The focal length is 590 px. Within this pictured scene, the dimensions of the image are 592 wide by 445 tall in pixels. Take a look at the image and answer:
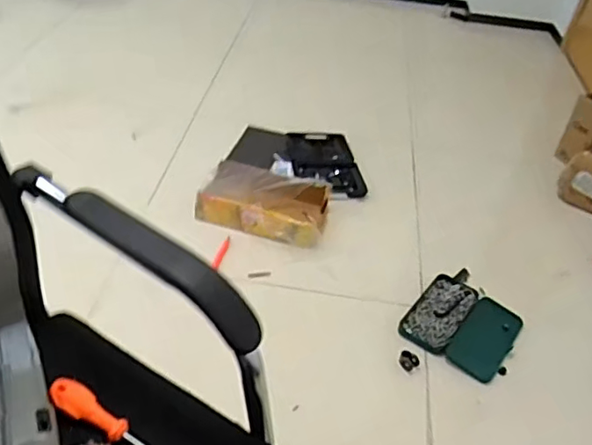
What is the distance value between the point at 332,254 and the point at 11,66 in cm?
147.8

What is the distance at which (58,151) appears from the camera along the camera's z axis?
189.8cm

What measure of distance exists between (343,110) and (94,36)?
1.142 metres

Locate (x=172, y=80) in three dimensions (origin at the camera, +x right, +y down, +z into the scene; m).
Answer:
(-0.475, -0.546, 2.261)

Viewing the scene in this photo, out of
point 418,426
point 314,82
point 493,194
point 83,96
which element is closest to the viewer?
point 418,426

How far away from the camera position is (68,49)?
7.849 ft

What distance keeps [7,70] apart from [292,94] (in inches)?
42.33

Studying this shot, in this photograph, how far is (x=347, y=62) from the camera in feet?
8.208

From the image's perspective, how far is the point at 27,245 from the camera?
0.772m

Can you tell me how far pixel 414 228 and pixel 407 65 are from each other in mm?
922

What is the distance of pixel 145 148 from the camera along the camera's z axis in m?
1.907

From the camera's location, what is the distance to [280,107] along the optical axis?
7.499ft

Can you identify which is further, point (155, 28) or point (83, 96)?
point (155, 28)

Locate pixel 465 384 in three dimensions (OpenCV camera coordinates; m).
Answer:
(0.387, 0.371, 1.346)

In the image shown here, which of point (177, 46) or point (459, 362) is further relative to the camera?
point (177, 46)

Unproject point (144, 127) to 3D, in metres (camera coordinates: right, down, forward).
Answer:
(-0.518, -0.326, 2.008)

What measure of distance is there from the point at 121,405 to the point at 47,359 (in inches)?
4.66

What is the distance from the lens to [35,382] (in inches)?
27.47

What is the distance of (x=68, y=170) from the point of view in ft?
5.986

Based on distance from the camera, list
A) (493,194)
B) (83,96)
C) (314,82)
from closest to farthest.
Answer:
(493,194)
(83,96)
(314,82)

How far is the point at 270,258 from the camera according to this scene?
1590 millimetres

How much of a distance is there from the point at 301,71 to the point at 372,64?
29.8 centimetres

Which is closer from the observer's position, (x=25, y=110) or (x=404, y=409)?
(x=404, y=409)
